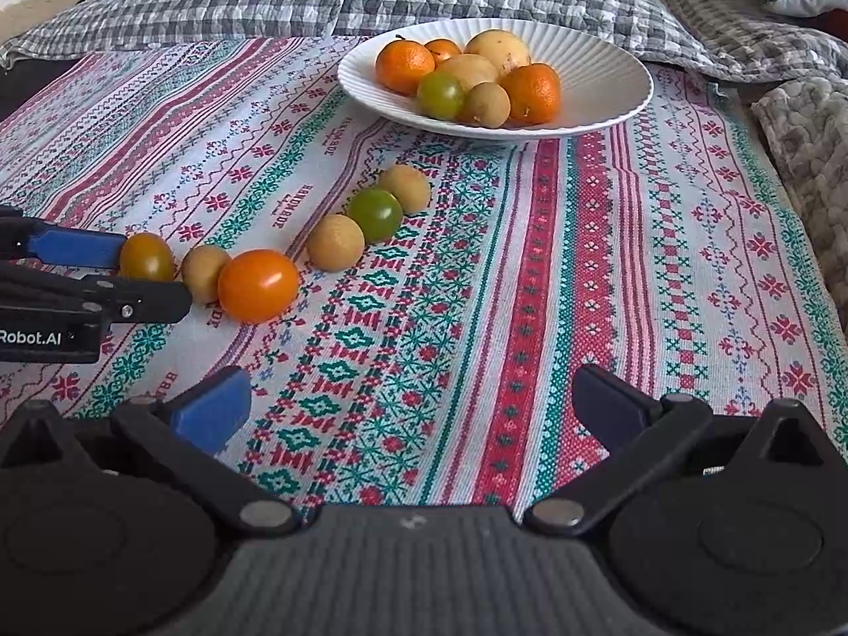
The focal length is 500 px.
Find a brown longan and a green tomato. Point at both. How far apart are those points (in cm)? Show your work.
Brown longan: at (203, 272), depth ≈ 20.7 cm
Green tomato: at (375, 213), depth ≈ 23.4 cm
Offset across the image ≈ 8.0 cm
Depth offset = 23.4 - 20.7 = 2.7 cm
Straight-line distance = √(offset across the image² + depth offset²) = √(8.0² + 2.7²) = 8.4 cm
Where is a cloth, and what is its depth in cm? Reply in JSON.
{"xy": [549, 302], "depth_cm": 20.4}
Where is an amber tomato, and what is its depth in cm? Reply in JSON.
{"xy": [147, 257], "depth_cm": 20.6}
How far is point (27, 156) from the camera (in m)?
0.35
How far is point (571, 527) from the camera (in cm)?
5.4
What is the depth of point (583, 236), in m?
0.24
